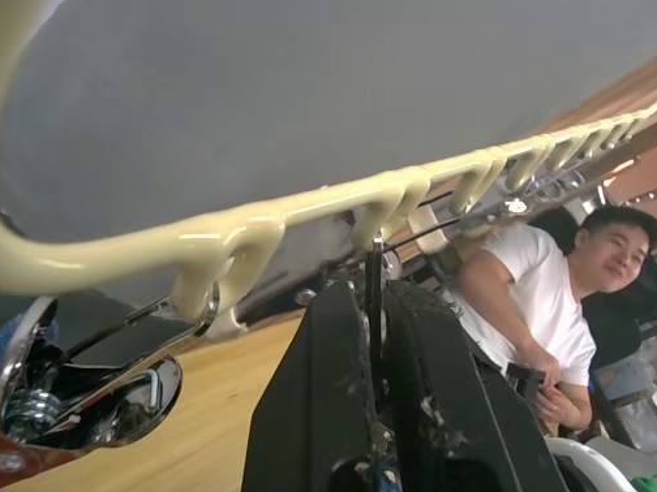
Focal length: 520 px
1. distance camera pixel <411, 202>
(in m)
0.095 metres.
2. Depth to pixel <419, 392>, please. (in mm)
65 millimetres.
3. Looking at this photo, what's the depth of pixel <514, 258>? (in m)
1.228 metres.
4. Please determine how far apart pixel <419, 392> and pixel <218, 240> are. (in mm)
34 millimetres.
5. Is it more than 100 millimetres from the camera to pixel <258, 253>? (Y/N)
N.
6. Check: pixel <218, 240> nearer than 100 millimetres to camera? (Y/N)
Y.
